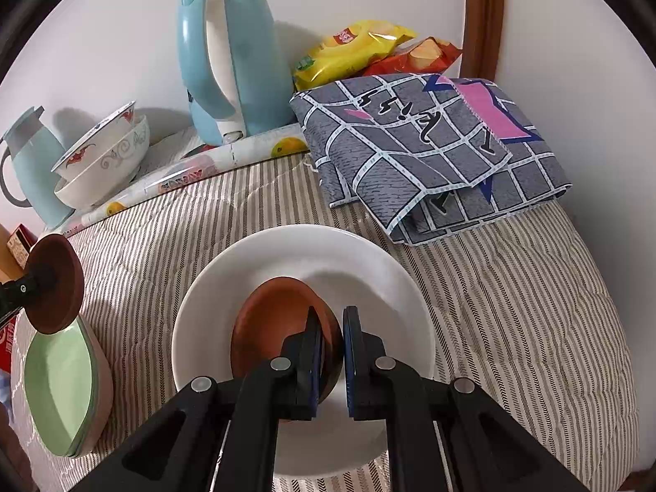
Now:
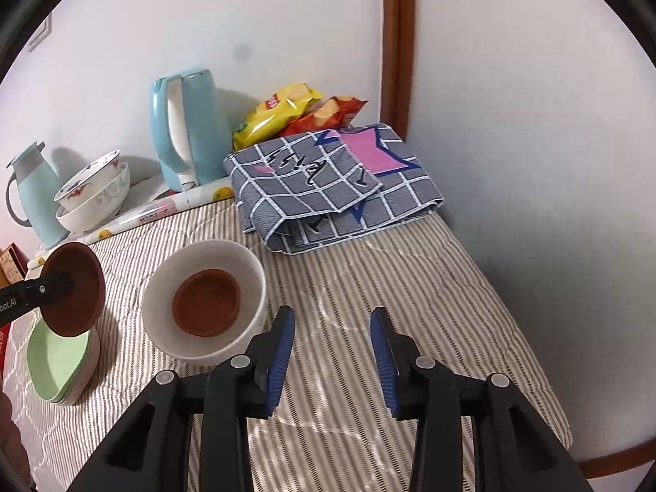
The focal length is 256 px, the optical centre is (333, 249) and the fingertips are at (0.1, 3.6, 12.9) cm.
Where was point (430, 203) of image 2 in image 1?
[562, 188]
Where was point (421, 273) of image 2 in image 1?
[560, 279]
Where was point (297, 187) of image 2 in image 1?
[411, 143]
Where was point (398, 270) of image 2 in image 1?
[540, 273]
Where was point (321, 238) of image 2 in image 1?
[449, 223]
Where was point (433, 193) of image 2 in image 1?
[562, 176]
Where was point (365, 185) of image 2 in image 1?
[493, 153]
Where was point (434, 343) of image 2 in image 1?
[576, 370]
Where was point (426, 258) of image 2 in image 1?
[561, 259]
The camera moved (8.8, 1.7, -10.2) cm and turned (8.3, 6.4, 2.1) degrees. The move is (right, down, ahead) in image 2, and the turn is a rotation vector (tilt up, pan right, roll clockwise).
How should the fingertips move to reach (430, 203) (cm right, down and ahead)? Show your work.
Match in image 1: (562, 188)
Lens distortion: too large to triangulate
Depth ≈ 31.4 cm
Right of the camera ≈ 12.8 cm
Down from the camera ≈ -6.0 cm
From the fingertips = (right, down, depth) - fingertips = (12.8, -6.0, 31.4) - (0.1, 3.6, 12.9) = (12.7, -9.6, 18.5) cm
Between the fingers? no
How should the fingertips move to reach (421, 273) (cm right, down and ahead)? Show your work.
Match in image 1: (560, 279)
Lens distortion: too large to triangulate
Depth ≈ 28.2 cm
Right of the camera ≈ 10.1 cm
Down from the camera ≈ 2.8 cm
From the fingertips = (right, down, depth) - fingertips = (10.1, 2.8, 28.2) - (0.1, 3.6, 12.9) = (10.0, -0.8, 15.3) cm
Between the fingers? no
